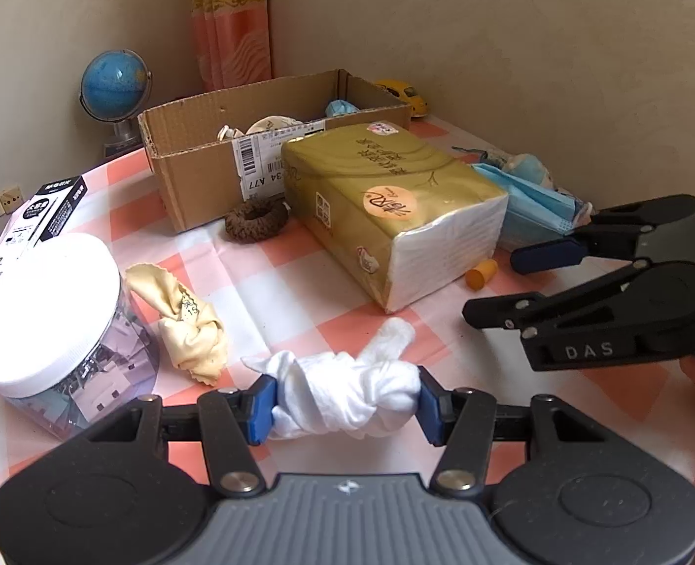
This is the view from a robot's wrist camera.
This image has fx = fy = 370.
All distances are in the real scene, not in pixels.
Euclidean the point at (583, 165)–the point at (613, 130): 6 centimeters
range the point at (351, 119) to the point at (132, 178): 25 centimeters
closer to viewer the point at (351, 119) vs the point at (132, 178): the point at (351, 119)
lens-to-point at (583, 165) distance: 31 centimeters
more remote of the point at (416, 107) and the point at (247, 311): the point at (416, 107)
